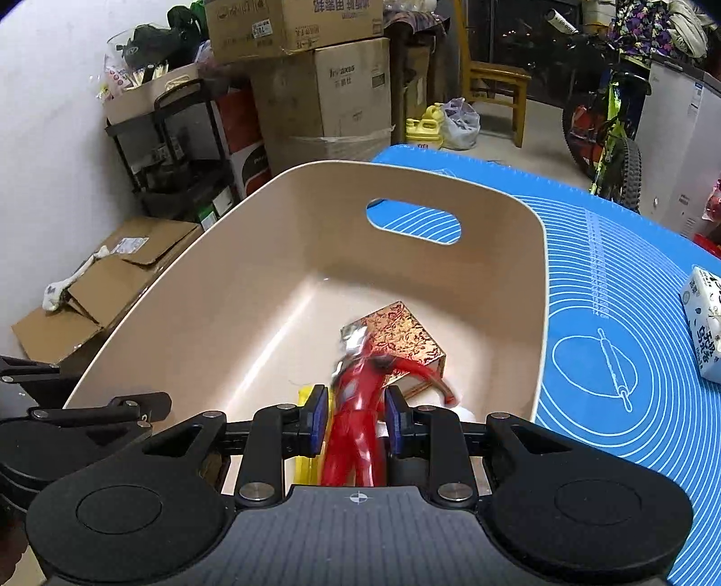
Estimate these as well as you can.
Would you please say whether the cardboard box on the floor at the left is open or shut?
The cardboard box on the floor at the left is open, with its flaps spread out.
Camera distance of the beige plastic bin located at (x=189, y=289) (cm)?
19.8 cm
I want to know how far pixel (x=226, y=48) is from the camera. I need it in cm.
60.2 cm
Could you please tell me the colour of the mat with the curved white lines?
Blue with white lines
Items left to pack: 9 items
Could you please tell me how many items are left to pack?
9 items
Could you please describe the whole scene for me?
A black gripper is positioned over a container holding a shiny red object, a patterned red and gold box and something yellow. The container sits on a mat printed with curved lines. In the background there are stacked cardboard boxes, a wooden chair, a bicycle and various household items.
